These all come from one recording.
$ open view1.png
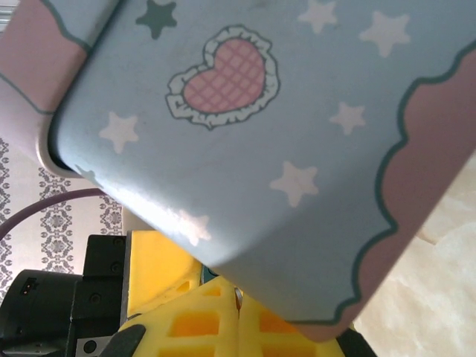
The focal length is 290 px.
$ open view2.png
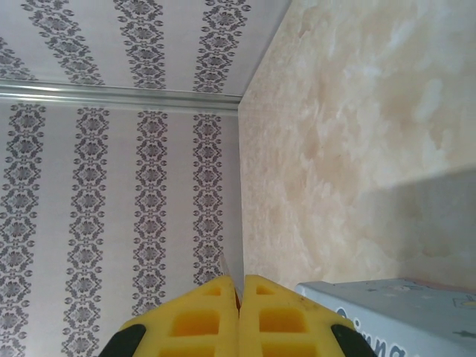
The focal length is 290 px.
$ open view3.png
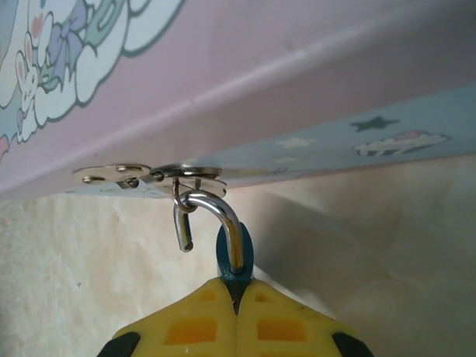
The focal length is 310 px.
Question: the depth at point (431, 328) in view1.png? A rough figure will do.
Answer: I'd say 166 mm.

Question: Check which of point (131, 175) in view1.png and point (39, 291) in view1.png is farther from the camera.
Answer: Point (39, 291) in view1.png, it's more distant.

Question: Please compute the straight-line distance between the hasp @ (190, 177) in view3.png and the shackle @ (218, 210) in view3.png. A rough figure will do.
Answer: About 12 mm, straight-line.

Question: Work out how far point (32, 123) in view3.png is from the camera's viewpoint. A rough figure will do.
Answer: Somewhere near 77 mm.

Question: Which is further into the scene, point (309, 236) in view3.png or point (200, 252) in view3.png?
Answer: point (200, 252) in view3.png

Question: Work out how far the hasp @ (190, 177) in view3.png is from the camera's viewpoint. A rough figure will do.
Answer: The hasp @ (190, 177) in view3.png sits about 83 mm away.

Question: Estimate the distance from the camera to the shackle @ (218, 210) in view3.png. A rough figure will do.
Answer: Somewhere near 83 mm.

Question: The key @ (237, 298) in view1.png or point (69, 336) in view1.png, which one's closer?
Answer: The key @ (237, 298) in view1.png.

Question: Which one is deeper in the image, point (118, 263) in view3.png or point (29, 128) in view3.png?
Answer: point (118, 263) in view3.png

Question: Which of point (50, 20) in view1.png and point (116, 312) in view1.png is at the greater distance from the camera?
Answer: Point (116, 312) in view1.png sits farther back.

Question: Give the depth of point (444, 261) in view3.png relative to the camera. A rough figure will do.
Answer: I'd estimate 77 mm.

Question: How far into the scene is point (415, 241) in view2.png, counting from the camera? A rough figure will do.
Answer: The camera is 184 mm from point (415, 241) in view2.png.

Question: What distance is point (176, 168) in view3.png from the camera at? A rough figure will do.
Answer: Maybe 78 mm.

